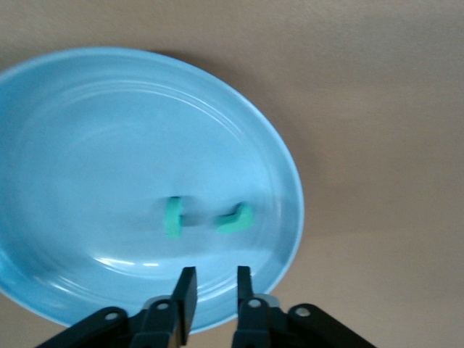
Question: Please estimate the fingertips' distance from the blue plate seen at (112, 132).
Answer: 0.105 m

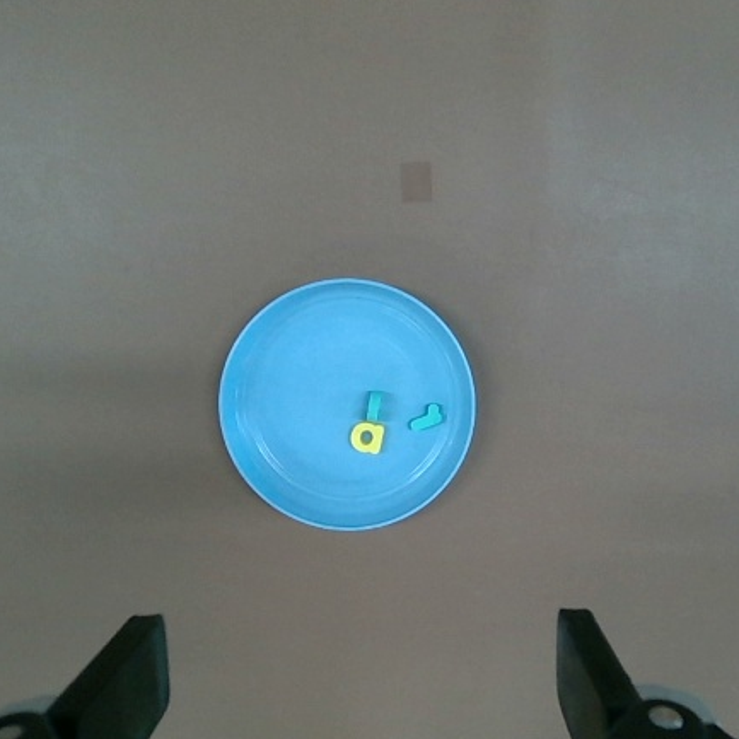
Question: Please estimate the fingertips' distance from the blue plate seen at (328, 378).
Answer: 0.371 m

